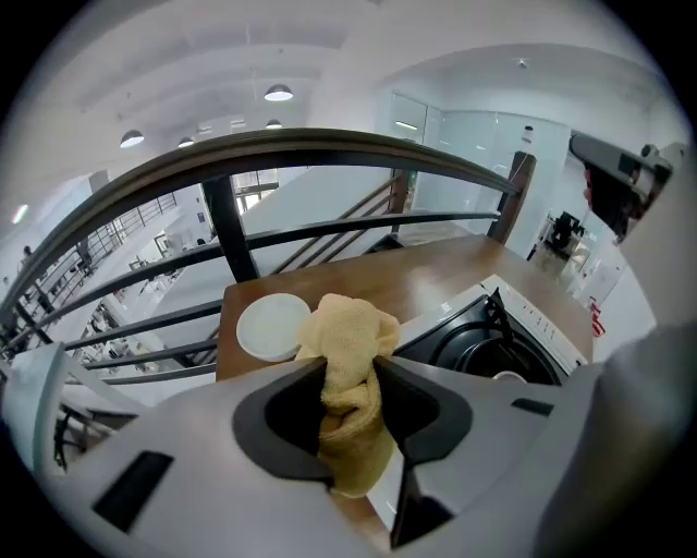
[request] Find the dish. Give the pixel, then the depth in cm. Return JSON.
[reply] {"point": [272, 325], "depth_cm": 21.8}
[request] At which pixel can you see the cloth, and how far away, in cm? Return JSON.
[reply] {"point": [349, 337], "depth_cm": 9.1}
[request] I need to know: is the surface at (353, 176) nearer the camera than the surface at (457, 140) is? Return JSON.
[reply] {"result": true}
